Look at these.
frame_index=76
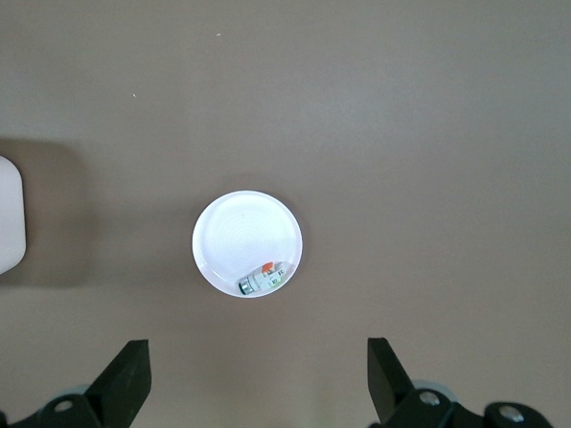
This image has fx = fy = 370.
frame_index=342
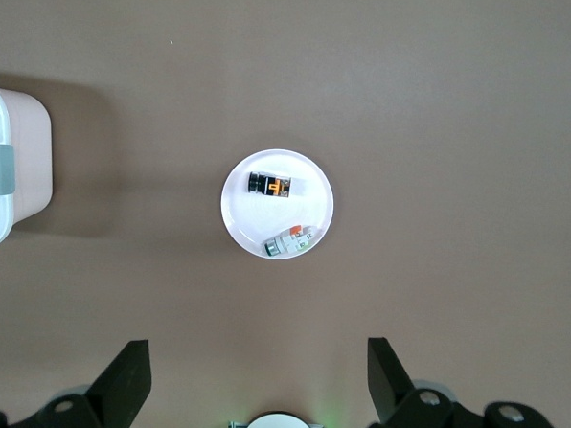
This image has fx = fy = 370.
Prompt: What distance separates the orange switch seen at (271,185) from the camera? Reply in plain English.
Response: It's about 58 cm away.

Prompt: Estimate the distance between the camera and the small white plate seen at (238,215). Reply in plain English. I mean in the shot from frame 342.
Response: Roughly 63 cm.

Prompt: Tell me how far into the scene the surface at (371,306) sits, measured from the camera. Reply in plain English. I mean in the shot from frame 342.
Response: Somewhere near 67 cm.

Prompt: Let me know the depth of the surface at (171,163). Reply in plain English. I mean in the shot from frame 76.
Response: It's roughly 62 cm from the lens.

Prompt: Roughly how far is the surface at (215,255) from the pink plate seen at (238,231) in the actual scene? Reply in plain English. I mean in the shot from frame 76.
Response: Straight line: 6 cm.

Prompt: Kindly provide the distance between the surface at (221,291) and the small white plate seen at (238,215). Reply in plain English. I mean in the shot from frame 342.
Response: Looks like 14 cm.

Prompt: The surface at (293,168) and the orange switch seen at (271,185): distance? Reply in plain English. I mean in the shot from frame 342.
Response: ~5 cm

